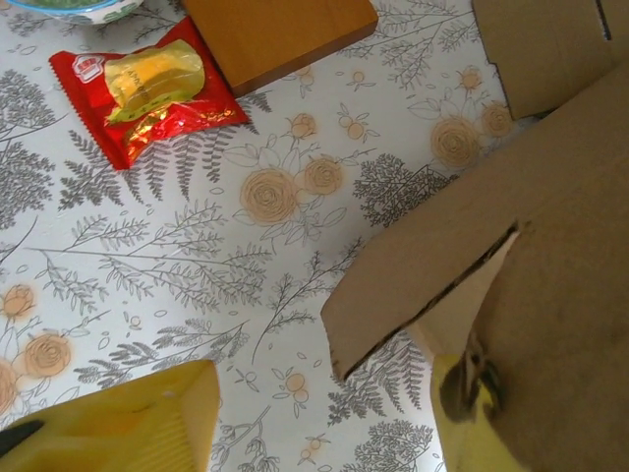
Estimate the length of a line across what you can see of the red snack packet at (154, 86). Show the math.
Physical size: about 9.1 cm
Endpoints: (79, 116), (213, 63)
Size in the image = sqrt((213 - 79)^2 + (116 - 63)^2) = 144 px
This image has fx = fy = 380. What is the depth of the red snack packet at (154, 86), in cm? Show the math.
Distance from the camera = focal length * physical size / size in the image = 380 * 9.1 / 144 = 24.0 cm
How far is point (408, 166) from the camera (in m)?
0.28
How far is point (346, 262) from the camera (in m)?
0.27
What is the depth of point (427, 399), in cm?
27.0
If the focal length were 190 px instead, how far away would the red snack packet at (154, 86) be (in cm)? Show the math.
Distance from the camera = focal length * physical size / size in the image = 190 * 9.1 / 144 = 12.0 cm
